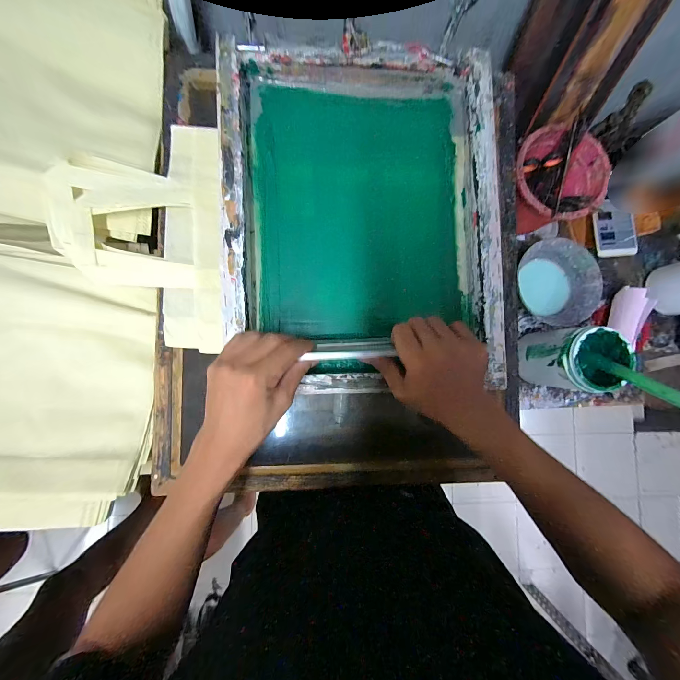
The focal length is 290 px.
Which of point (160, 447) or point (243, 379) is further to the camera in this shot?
point (160, 447)

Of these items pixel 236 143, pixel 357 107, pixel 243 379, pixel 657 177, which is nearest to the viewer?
pixel 243 379

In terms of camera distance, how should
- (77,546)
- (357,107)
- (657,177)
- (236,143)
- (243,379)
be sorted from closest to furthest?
(243,379), (236,143), (357,107), (657,177), (77,546)

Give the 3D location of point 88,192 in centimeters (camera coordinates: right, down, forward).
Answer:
(-32.0, -18.8, 36.3)

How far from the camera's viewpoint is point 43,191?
0.356 metres

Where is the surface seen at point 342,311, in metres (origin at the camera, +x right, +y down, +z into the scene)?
(0.004, -0.039, 0.390)

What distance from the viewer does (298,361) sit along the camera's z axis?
28.9 cm

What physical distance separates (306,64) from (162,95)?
200 millimetres

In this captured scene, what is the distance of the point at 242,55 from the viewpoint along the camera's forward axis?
1.176 ft

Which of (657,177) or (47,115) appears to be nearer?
(47,115)

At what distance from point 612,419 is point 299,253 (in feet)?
5.887

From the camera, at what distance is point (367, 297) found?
0.389 meters

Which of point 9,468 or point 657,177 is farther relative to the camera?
point 657,177

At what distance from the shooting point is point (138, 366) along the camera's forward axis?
15.73 inches

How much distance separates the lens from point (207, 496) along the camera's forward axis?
0.259 meters

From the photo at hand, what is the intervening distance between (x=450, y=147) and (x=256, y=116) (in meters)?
0.272

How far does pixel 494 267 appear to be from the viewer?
1.214 feet

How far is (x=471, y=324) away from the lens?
395 mm

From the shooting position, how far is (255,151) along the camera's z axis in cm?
38.2

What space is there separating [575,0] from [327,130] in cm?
38.2

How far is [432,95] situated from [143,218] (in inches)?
17.30

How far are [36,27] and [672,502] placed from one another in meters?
2.482

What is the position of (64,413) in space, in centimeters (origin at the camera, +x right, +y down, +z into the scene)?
(-36.5, 9.7, 37.8)
